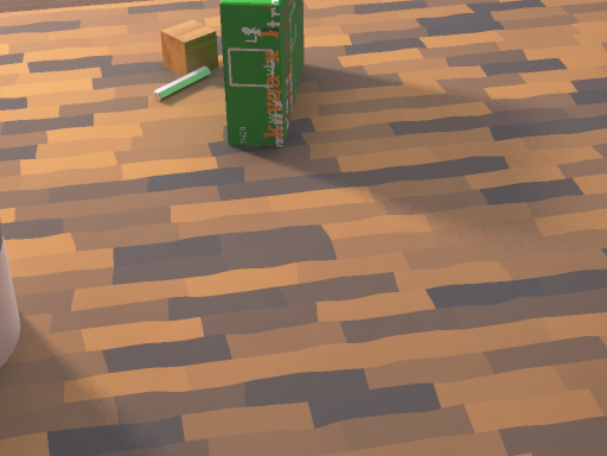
1. Tell me the depth offset from the box at pixel <263, 39> to the block at pixel <189, 48>.
3 inches
2. How far from the camera would you say the point at <440, 341> is?
16 inches
3. which of the point at <359, 128> and the point at <428, 315> does the camera see from farther away
The point at <359, 128>
4. is the point at <88, 200> nearer to camera compared to the point at <192, 69>
True or false?
True
